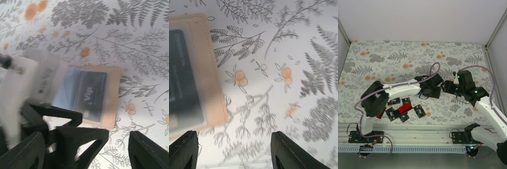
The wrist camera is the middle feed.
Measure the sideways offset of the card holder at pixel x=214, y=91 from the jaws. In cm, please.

I'd say 2.0 cm left.

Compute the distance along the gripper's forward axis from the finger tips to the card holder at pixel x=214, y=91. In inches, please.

2.3 in along the approach axis.

